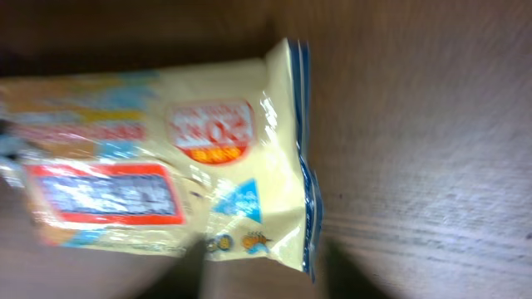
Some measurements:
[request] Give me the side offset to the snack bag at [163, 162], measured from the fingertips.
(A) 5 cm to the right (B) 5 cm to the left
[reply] (B)
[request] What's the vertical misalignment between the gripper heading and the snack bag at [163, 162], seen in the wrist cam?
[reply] 1 cm up.
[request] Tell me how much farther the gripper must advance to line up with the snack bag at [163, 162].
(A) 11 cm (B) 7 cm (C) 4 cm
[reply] (C)
